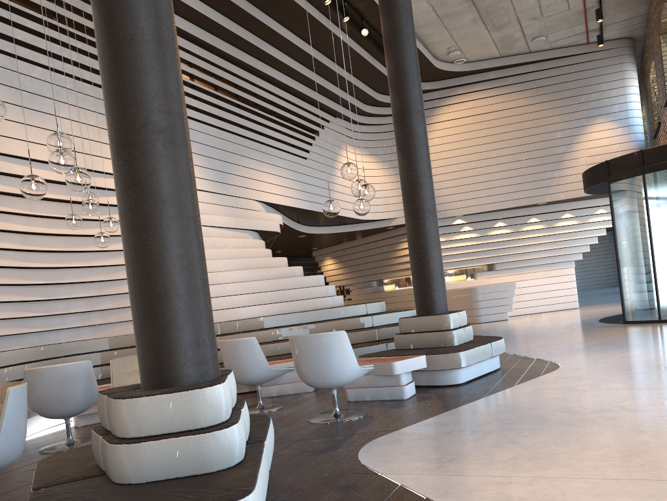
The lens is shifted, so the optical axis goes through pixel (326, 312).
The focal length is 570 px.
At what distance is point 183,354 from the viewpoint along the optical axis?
2.61 metres

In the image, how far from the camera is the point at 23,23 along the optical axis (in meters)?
6.11

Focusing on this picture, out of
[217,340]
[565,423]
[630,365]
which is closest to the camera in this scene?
[565,423]

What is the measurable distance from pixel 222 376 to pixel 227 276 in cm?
552

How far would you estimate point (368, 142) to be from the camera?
1433cm

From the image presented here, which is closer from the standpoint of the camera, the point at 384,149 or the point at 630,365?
the point at 630,365

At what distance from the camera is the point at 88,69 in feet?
22.8

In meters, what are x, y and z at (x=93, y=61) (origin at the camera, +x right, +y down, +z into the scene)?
(-2.81, -3.02, 6.92)

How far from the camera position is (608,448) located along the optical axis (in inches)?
126

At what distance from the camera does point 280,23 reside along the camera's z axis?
9709mm

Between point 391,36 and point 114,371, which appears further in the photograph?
point 391,36

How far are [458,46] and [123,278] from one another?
9.19 m

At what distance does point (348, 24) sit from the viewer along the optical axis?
10443 mm

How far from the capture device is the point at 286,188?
1082cm

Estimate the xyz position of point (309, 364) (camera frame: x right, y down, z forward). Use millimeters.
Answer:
(-143, 430, 4788)

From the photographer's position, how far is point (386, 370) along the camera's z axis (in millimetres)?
5463

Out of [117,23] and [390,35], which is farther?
[390,35]

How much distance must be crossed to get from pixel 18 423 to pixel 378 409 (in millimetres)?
2898

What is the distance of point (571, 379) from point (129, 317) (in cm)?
534

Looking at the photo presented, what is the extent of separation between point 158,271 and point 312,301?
6.03 meters

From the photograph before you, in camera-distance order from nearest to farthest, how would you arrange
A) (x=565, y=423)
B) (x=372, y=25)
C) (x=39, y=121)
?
(x=565, y=423), (x=39, y=121), (x=372, y=25)

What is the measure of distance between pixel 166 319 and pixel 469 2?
34.1 ft

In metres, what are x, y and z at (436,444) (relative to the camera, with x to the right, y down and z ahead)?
(0.71, 0.85, 3.73)
